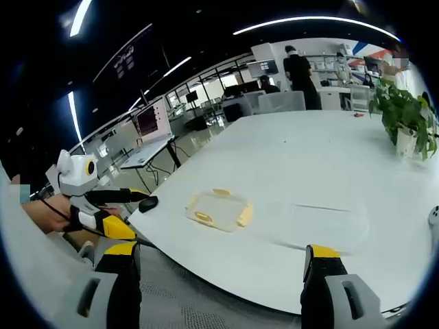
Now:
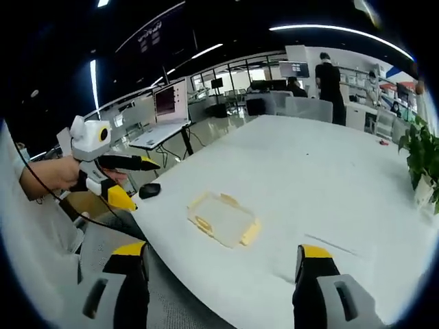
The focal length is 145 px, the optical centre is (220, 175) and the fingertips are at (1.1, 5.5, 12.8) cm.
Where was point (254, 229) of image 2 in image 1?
[248, 210]
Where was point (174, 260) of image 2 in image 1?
[181, 255]
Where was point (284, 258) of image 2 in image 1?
[281, 228]
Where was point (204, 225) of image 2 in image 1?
[203, 217]
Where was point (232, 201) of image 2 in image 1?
[224, 193]
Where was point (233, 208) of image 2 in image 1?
[227, 200]
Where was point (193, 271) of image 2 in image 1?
[200, 260]
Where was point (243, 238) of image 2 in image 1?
[240, 220]
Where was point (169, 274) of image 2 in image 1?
[179, 270]
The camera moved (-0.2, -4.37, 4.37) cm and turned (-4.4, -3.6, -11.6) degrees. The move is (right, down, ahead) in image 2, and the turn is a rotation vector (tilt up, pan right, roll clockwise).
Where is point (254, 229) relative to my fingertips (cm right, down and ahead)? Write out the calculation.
Match in image 1: (248, 210)
Lens distortion: too large to triangulate
Estimated depth ≈ 30.3 cm
Right of the camera ≈ 7.7 cm
Down from the camera ≈ 12.2 cm
From the fingertips = (right, down, depth) − fingertips = (7.7, 12.2, 30.3) − (1.1, 5.5, 12.8) = (6.6, 6.7, 17.5) cm
Is that point where the fingertips would close? no
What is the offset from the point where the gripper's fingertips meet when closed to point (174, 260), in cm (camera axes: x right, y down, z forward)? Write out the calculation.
Match in image 1: (181, 255)
Lens distortion: too large to triangulate
Estimated depth ≈ 27.2 cm
Right of the camera ≈ -10.3 cm
Down from the camera ≈ 19.0 cm
From the fingertips = (right, down, depth) − fingertips = (-10.3, 19.0, 27.2) − (1.1, 5.5, 12.8) = (-11.4, 13.5, 14.4) cm
Is that point where the fingertips would close? no
